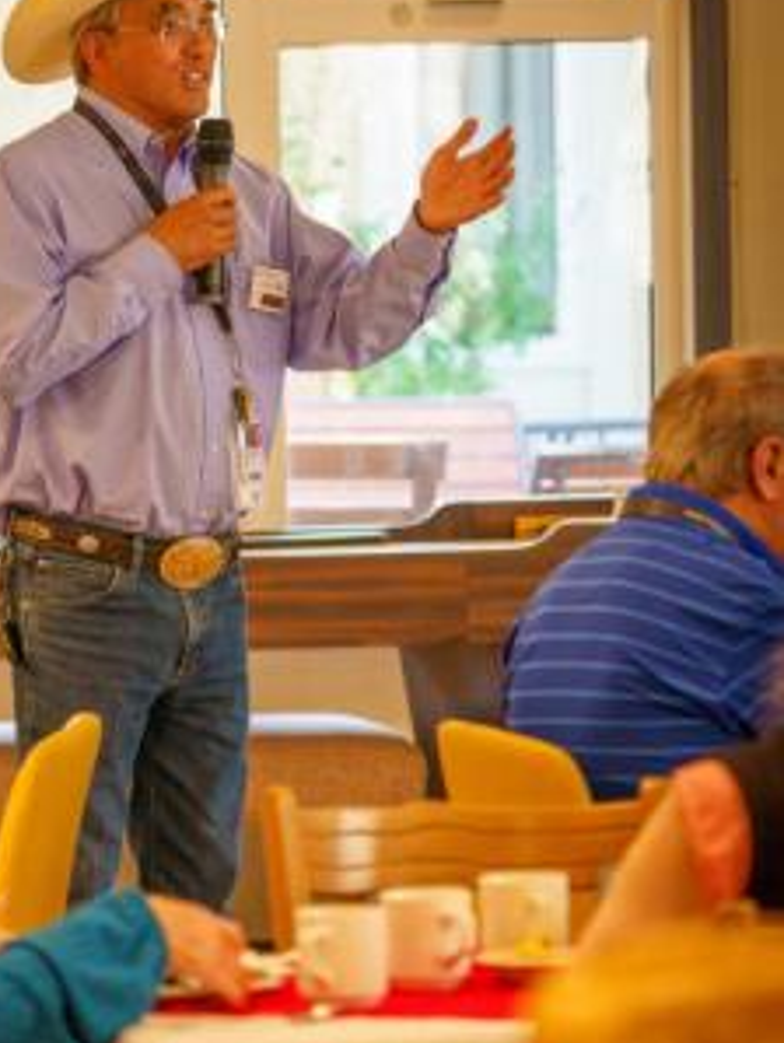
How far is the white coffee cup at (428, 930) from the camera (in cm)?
571.2
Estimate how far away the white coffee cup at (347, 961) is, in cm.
550.5
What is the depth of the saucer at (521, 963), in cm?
582.1
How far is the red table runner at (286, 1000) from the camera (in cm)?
561.7
